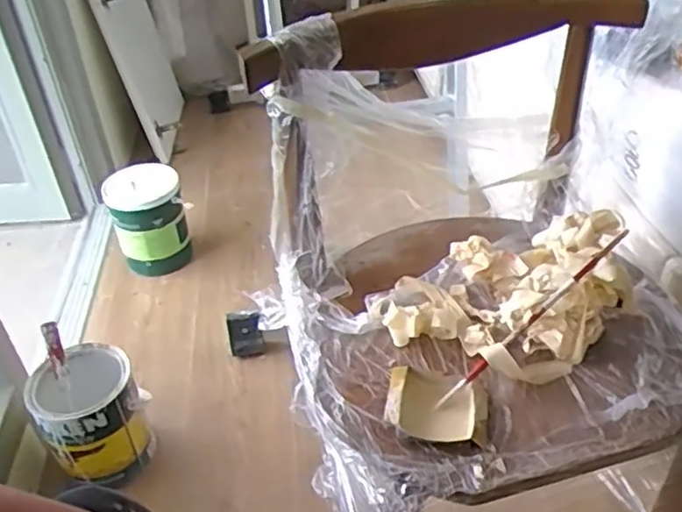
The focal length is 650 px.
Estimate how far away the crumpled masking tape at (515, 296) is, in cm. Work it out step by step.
Opposite edges: (391, 337), (631, 281)
Actual size ≈ 29.2 cm
Apparent size = √((631 - 391)² + (337 - 281)²) = 246 px
Distance from the camera = focal length · actual size / apparent size = 650 · 29.2 / 246 = 77.2 cm
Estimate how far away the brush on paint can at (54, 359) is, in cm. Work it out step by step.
Opposite edges: (49, 321), (67, 390)
Actual size ≈ 11.9 cm
Apparent size = √((67 - 49)² + (390 - 321)²) = 71 px
Distance from the camera = focal length · actual size / apparent size = 650 · 11.9 / 71 = 108.9 cm
